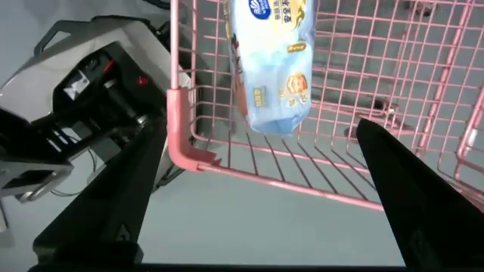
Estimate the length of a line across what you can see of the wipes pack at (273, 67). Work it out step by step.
Real size ~ 7.0 cm
Edges: (238, 67), (311, 67)
Size in the image = 311 - 238 = 73 px
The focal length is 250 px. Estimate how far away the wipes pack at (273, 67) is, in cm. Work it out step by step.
Depth = focal length * real size / size in the image = 250 * 7.0 / 73 = 24.0 cm
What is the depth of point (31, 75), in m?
0.760
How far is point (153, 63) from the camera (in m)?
0.734
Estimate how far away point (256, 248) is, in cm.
111.7
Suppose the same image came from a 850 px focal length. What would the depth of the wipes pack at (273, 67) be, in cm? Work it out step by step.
Depth = focal length * real size / size in the image = 850 * 7.0 / 73 = 81.5 cm
